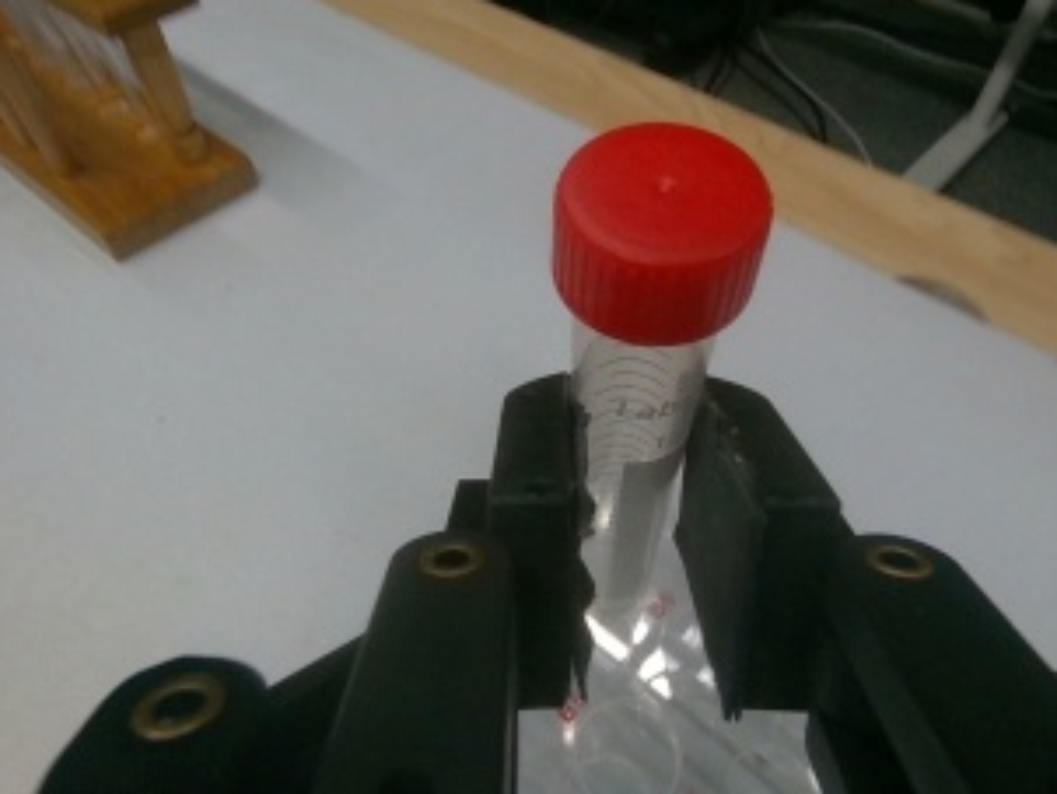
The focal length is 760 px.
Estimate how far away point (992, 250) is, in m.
0.34
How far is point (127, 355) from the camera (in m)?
0.27
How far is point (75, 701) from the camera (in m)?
0.20
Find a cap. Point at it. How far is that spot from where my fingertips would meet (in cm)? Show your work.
Where the fingertips would meet: at (615, 459), depth ≈ 11.2 cm
Cap: at (663, 187), depth ≈ 6.5 cm
Ahead = object depth - fingertip depth = 6.5 - 11.2 = -4.7 cm
Right of the fingertips ≈ 0.0 cm
Down from the fingertips ≈ -2.7 cm
Straight-line distance = sqrt(ahead^2 + right^2 + down^2) = sqrt((-4.7)^2 + 0.0^2 + (-2.7)^2) = 5.4 cm
